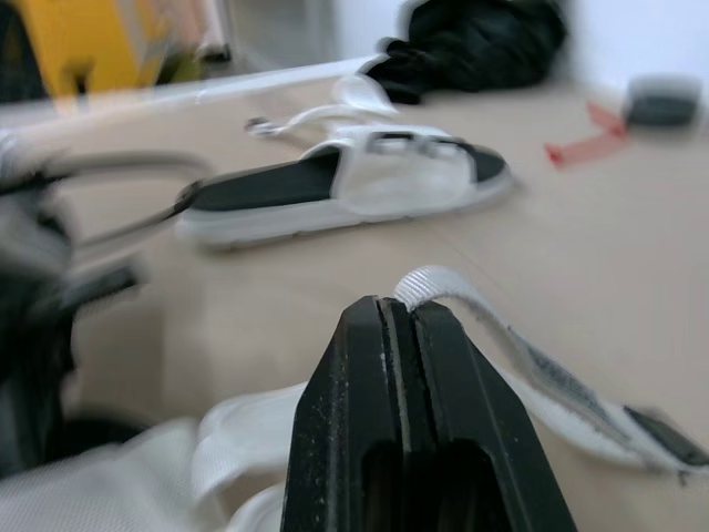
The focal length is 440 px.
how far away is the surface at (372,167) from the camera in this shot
29.0cm
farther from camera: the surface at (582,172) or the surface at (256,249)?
the surface at (582,172)
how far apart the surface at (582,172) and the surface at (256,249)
28.7cm
